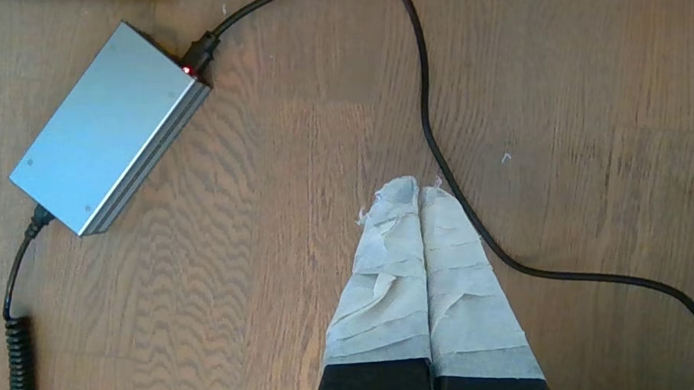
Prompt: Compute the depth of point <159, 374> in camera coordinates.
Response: 23.2 in

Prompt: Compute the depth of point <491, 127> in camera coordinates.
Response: 21.7 in

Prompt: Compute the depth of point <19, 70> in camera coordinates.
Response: 23.5 in

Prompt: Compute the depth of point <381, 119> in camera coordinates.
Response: 22.0 in

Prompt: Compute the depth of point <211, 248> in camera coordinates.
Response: 22.8 in

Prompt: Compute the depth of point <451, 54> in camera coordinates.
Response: 21.7 in

